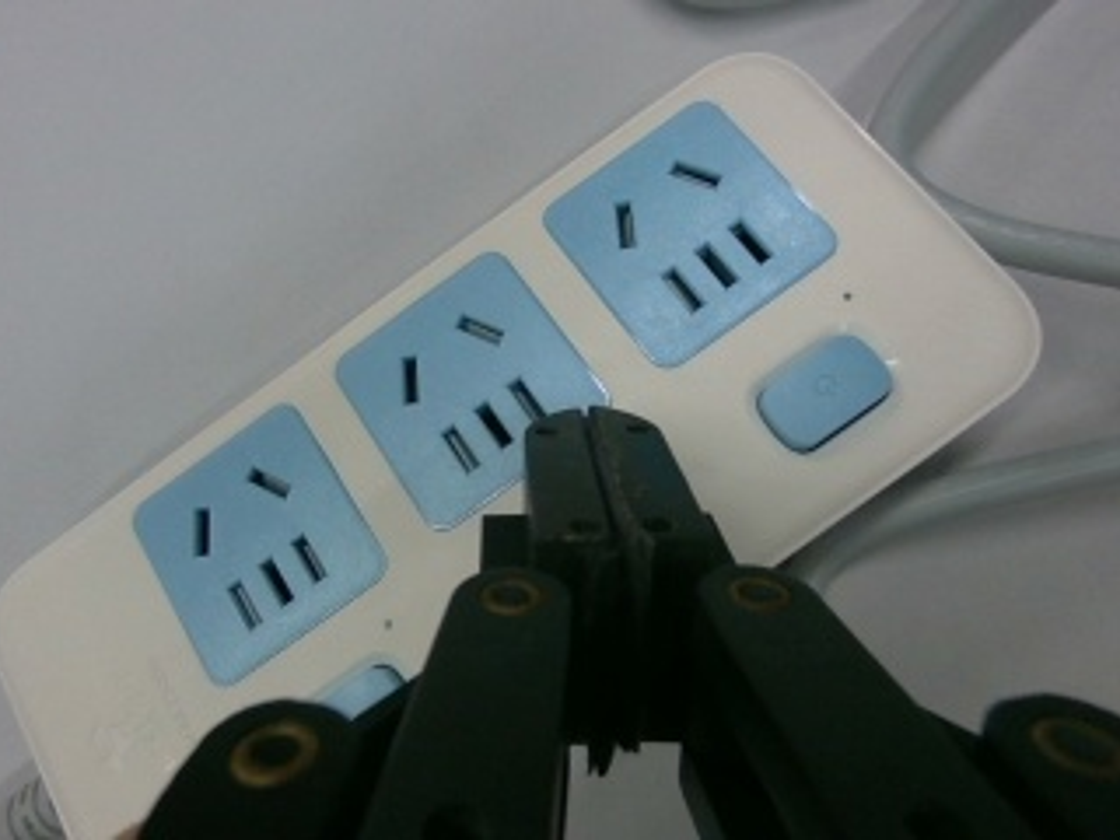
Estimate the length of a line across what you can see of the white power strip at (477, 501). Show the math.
Physical span: about 16.4 cm
Edge pixels: (57, 797), (915, 193)
Span in the image = sqrt((915 - 57)^2 + (797 - 193)^2) = 1049 px
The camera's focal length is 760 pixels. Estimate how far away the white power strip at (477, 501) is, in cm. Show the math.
Depth = focal length * physical span / span in the image = 760 * 16.4 / 1049 = 11.9 cm
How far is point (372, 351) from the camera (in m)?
0.125
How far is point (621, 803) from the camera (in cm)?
12.7
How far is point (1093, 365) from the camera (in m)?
0.134
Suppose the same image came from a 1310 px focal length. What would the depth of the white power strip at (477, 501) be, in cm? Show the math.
Depth = focal length * physical span / span in the image = 1310 * 16.4 / 1049 = 20.5 cm
